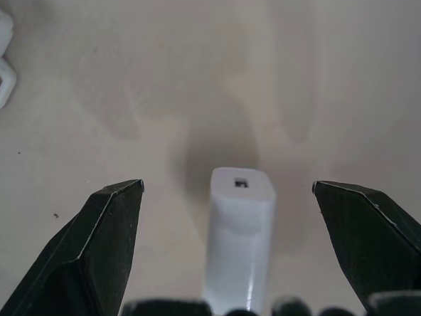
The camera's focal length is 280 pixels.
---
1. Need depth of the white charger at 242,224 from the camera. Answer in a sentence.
The white charger at 242,224 has a depth from the camera of 9.7 cm.
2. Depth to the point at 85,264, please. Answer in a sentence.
The camera sees the point at 85,264 at a depth of 5.9 cm.
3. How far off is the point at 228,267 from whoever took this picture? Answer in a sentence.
Along the camera's viewing axis, the point at 228,267 is 10.0 cm out.
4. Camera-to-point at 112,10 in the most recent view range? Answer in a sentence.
The distance between the lens and the point at 112,10 in the most recent view is 11.4 cm.
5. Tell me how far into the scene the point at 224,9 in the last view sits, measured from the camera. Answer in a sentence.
The point at 224,9 in the last view is at a depth of 11.1 cm.
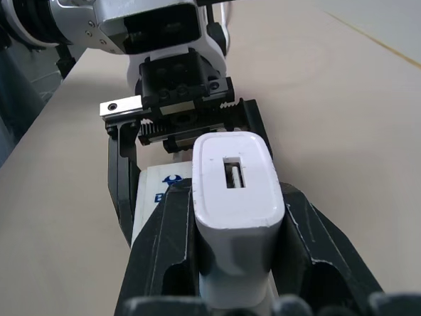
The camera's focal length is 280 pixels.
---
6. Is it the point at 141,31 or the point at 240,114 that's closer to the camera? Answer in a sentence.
Comparing how far the point at 141,31 and the point at 240,114 are from the camera, the nearer is the point at 141,31.
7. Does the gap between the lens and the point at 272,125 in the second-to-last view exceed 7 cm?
yes
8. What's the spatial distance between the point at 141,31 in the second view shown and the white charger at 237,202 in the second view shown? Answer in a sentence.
The direct distance between the point at 141,31 in the second view shown and the white charger at 237,202 in the second view shown works out to 8.9 cm.
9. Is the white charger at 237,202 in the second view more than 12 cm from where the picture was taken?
no
